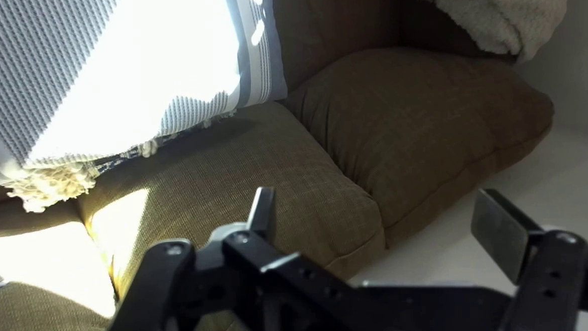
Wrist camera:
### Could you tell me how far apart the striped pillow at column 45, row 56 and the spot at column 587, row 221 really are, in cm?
Measured point to point, the striped pillow at column 45, row 56 and the spot at column 587, row 221 are 131.3 cm apart.

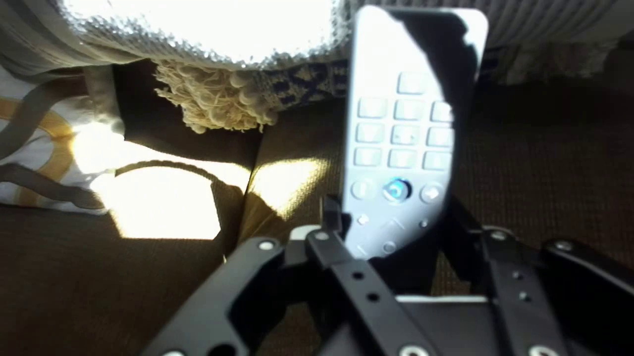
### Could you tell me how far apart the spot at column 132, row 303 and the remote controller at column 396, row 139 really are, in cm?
Measured point to point, the spot at column 132, row 303 and the remote controller at column 396, row 139 are 32.7 cm apart.

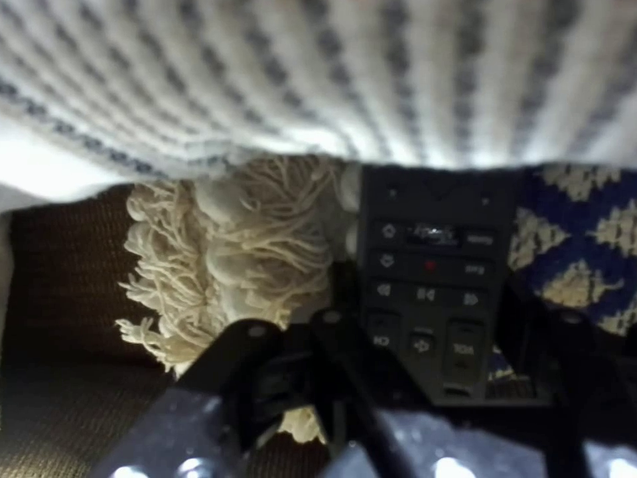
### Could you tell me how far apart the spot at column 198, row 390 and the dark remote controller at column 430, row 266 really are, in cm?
Measured point to point, the spot at column 198, row 390 and the dark remote controller at column 430, row 266 are 7.3 cm apart.

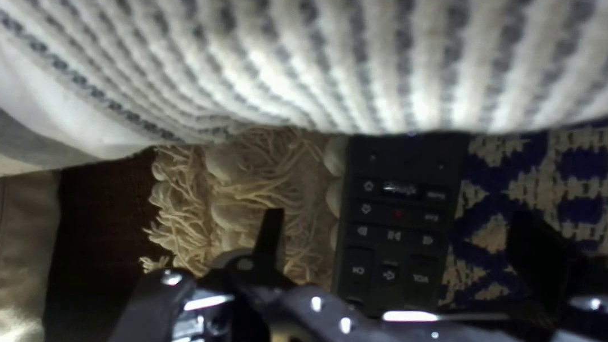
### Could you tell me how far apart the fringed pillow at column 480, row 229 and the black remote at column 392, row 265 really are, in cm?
Measured point to point, the fringed pillow at column 480, row 229 and the black remote at column 392, row 265 are 4.3 cm apart.

